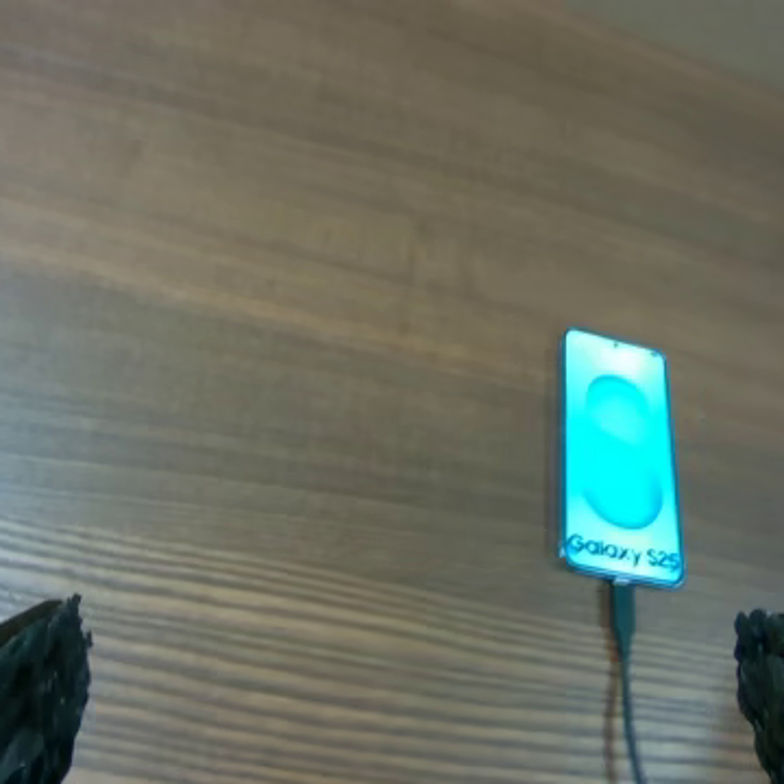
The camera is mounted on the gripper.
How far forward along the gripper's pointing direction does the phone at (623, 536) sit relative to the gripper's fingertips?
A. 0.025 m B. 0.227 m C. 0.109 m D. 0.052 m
B
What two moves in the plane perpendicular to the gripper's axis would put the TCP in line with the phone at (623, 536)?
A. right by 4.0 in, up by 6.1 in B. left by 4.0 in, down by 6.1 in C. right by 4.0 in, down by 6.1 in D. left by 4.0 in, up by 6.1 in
C
